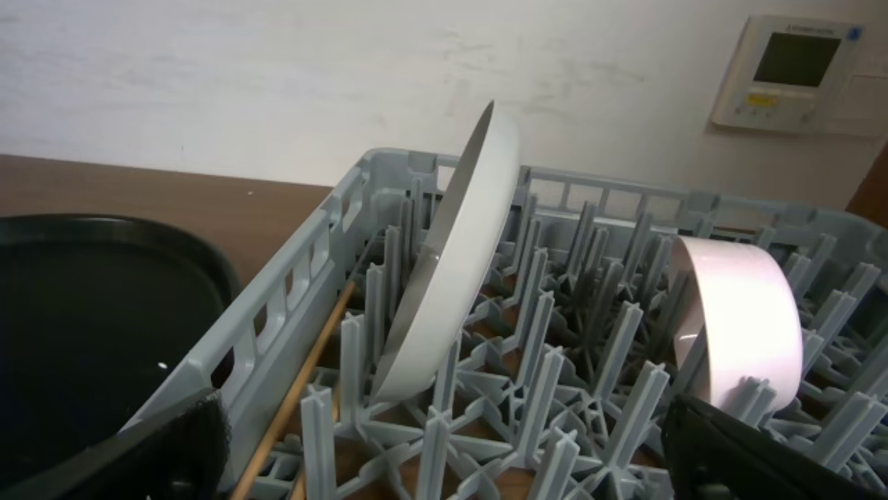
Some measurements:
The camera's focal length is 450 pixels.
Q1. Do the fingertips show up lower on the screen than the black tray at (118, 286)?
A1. Yes.

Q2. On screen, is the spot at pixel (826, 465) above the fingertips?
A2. No.

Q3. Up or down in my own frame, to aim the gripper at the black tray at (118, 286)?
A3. It's down in the gripper's frame.

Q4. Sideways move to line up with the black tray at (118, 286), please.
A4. Roughly 27.9 cm left.

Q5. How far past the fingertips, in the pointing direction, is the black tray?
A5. 26.3 cm forward.

